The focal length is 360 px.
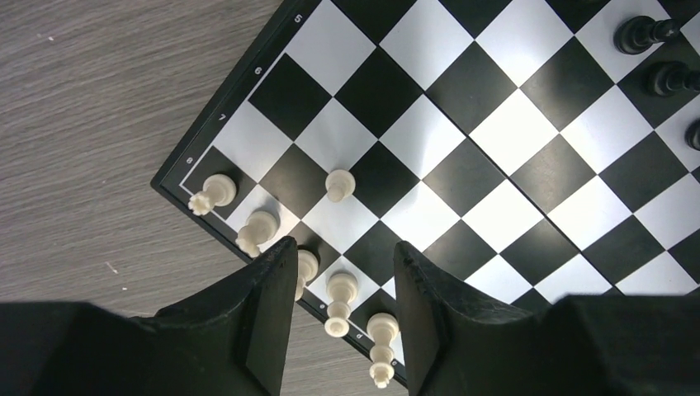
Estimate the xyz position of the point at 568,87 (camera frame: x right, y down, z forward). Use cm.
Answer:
(10.5, -5.4, 16.9)

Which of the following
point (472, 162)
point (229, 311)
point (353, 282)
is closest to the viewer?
point (229, 311)

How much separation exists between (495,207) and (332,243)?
0.305ft

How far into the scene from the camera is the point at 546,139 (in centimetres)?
17.8

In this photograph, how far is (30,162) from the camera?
222 millimetres

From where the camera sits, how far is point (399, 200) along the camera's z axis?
19.6 cm

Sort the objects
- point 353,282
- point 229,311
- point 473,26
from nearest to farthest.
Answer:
point 229,311 → point 473,26 → point 353,282

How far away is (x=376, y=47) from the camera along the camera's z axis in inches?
6.69

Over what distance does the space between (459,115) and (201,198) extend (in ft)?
0.44

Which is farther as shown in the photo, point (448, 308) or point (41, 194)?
point (41, 194)

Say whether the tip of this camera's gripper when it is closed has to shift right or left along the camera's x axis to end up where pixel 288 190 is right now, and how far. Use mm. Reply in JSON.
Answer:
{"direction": "left", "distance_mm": 32}

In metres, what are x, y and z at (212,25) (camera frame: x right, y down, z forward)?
(-0.072, -0.092, 0.187)

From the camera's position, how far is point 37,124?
0.21 meters

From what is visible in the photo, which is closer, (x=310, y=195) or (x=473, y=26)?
(x=473, y=26)

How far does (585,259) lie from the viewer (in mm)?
200

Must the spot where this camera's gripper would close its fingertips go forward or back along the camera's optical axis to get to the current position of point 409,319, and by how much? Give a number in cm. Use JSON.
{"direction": "back", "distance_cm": 4.9}

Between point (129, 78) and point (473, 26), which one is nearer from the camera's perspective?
point (473, 26)

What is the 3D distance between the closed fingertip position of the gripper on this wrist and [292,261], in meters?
0.03

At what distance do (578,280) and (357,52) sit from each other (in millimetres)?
177

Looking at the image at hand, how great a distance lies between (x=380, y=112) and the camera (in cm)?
18.0

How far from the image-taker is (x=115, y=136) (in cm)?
21.2

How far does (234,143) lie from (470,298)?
0.497ft

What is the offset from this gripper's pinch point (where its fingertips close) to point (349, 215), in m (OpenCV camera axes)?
(0.002, -0.009, 0.051)

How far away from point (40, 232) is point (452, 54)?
0.28 metres

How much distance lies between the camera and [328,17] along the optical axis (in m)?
0.17

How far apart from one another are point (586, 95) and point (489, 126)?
1.83 inches

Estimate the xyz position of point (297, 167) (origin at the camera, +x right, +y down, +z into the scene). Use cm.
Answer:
(-2.8, -1.8, 19.3)
